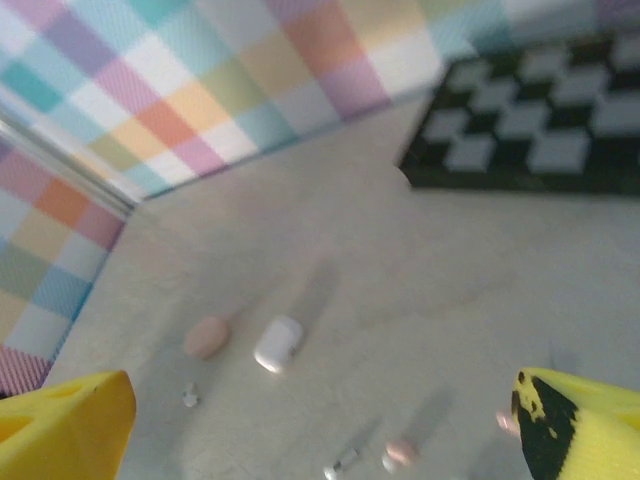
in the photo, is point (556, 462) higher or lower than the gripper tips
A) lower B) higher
A
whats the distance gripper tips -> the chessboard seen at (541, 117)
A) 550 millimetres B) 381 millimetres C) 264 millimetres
B
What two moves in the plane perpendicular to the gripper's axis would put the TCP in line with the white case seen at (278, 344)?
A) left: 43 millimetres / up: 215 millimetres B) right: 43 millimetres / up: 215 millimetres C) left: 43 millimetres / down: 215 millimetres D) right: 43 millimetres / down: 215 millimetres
C
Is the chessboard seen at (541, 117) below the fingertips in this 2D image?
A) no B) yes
A
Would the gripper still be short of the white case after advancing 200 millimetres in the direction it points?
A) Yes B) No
A
